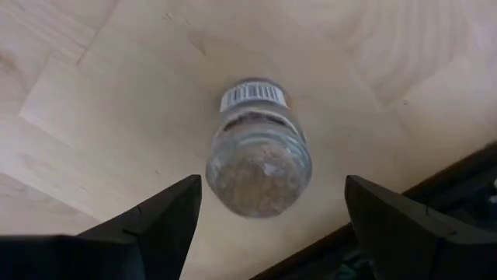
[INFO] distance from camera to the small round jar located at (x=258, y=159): 0.080 meters
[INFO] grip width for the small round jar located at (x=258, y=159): 0.036 meters
